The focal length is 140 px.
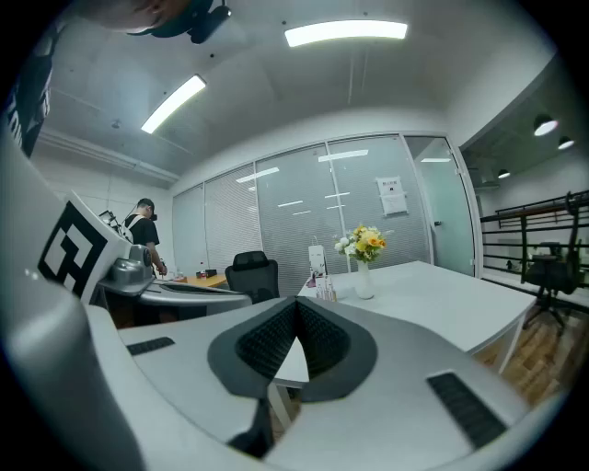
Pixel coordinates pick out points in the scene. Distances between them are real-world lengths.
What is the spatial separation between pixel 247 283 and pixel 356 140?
2169 millimetres

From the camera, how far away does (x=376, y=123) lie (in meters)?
1.504

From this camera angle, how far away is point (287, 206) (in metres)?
1.792

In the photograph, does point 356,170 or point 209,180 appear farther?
point 209,180

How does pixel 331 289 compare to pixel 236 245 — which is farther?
pixel 236 245

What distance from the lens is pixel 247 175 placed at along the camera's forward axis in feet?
6.513

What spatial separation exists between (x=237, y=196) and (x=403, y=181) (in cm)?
230.5

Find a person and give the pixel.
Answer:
(145, 235)

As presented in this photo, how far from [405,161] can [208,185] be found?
10.212 feet

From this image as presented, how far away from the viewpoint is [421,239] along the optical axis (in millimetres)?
1330

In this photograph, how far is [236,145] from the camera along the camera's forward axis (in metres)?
2.069

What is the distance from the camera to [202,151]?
2313 millimetres

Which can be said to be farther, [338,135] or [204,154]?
[204,154]

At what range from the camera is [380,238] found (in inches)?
20.35

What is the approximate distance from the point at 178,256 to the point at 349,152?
365.4 cm

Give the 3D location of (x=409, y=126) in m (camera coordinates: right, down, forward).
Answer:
(1.617, -1.517, 1.366)

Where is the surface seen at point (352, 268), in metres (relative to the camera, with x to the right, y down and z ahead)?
(0.645, 0.428, 1.549)

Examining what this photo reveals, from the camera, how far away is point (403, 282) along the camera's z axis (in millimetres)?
669
